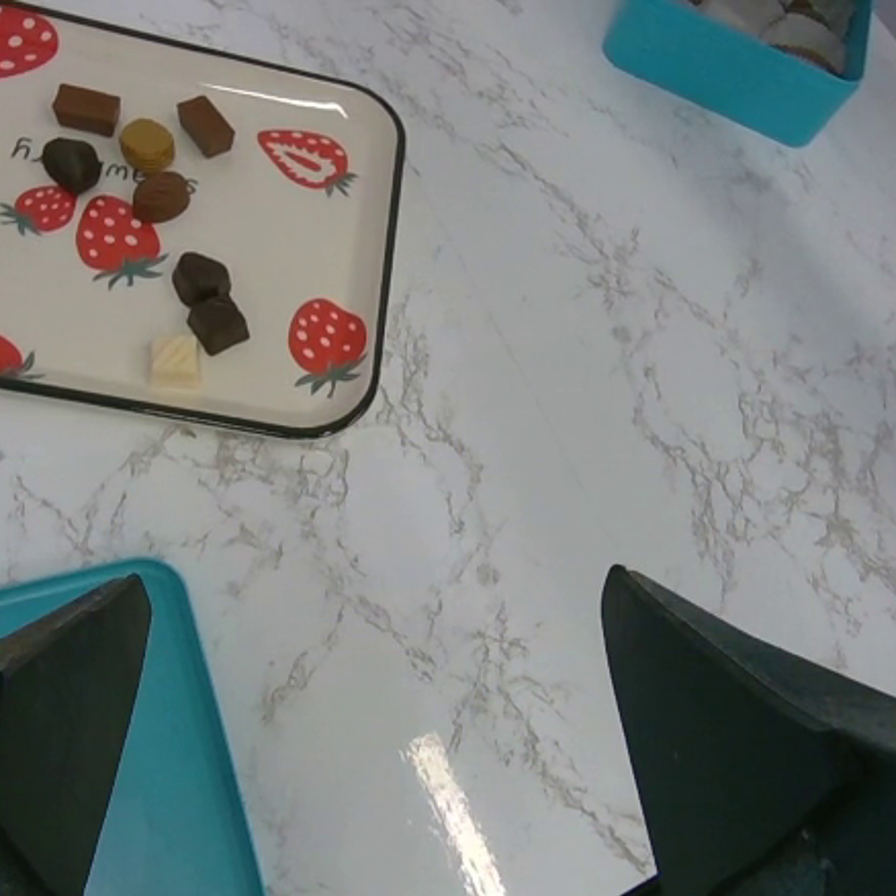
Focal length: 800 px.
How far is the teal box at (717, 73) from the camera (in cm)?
60.1
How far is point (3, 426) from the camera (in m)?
0.406
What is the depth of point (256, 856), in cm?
35.5
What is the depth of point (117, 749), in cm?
13.3
